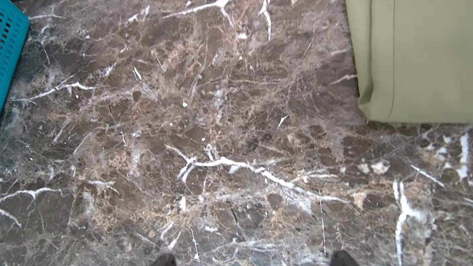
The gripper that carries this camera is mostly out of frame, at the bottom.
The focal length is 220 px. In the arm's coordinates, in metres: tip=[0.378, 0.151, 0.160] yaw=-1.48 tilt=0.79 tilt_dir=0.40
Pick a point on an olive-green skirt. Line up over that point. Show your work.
Olive-green skirt: pixel (469, 37)
Spot straight below the gripper: (293, 229)
Error right in the picture ≈ 0.170 m
Error up in the picture ≈ 0.158 m
Picture right, in the arm's axes = (cos(yaw), sin(yaw)) = (cos(-1.48), sin(-1.48)) = (0.091, -0.996)
Picture up, in the arm's axes = (-sin(yaw), cos(yaw)) = (0.996, 0.091)
Move = error right * picture right + error up * picture up = 0.170 * (0.091, -0.996) + 0.158 * (0.996, 0.091) = (0.173, -0.155) m
Goal = tip + move = (0.378, 0.151) + (0.173, -0.155) = (0.551, -0.004) m
Length of the move = sqrt(0.173^2 + (-0.155)^2) = 0.232 m
Lined up to begin with (within 0.02 m)? 0.232 >= 0.02, so no
